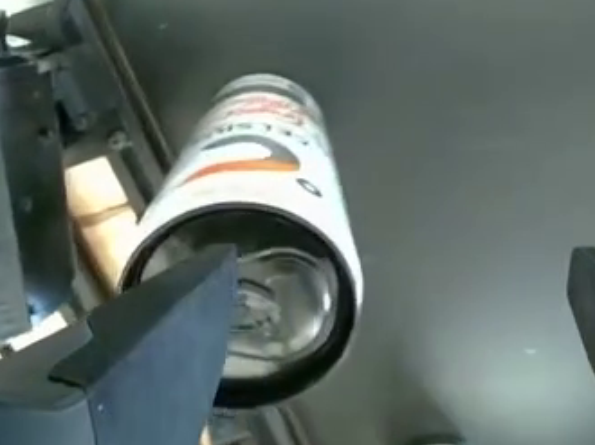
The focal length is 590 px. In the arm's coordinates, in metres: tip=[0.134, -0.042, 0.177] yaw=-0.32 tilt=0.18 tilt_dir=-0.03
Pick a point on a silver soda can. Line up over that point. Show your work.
Silver soda can: at (253, 191)
Going straight down, the gripper lands at: (327, 141)
Error right in the image ~ -0.027 m
Error up in the image ~ 0.007 m (measured in the arm's xy plane; from this camera angle, the point appears below the landing spot)
Image right, in the arm's axes = (cos(yaw), sin(yaw)) = (cos(-0.32), sin(-0.32)) = (0.949, -0.315)
Image up, in the arm's axes = (-sin(yaw), cos(yaw)) = (0.315, 0.949)
Move = error right * image right + error up * image up = -0.027 * (0.949, -0.315) + 0.007 * (0.315, 0.949) = (-0.023, 0.015) m
New position = tip + move = (0.134, -0.042) + (-0.023, 0.015) = (0.111, -0.027) m
Length of the move = sqrt((-0.023)**2 + 0.015**2) = 0.027 m
Lined up before the move (within 0.02 m)? 0.027 >= 0.02, so no
